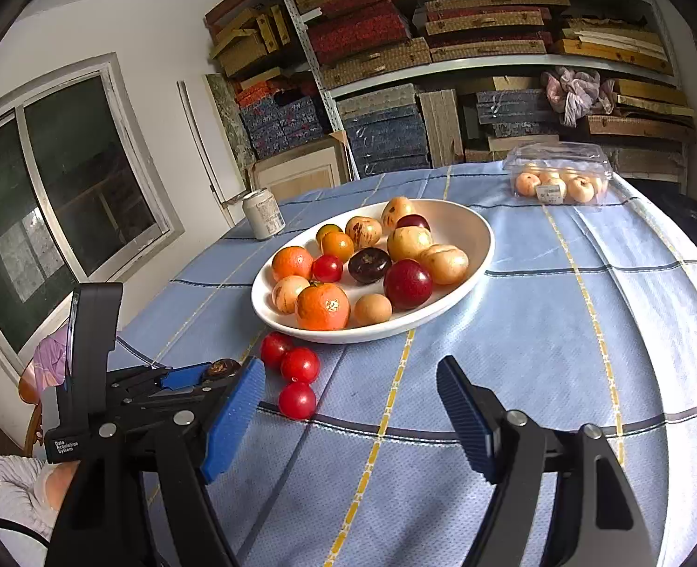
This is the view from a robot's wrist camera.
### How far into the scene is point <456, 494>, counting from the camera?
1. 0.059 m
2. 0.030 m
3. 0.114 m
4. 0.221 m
3

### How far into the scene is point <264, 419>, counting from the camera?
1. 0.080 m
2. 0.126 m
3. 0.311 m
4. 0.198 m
4

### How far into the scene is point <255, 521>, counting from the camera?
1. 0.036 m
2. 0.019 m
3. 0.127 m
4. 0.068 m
3

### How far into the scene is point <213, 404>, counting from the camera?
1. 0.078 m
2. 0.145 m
1

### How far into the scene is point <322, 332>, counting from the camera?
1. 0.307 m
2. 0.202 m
2

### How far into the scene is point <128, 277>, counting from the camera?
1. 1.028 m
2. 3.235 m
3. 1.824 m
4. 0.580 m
1

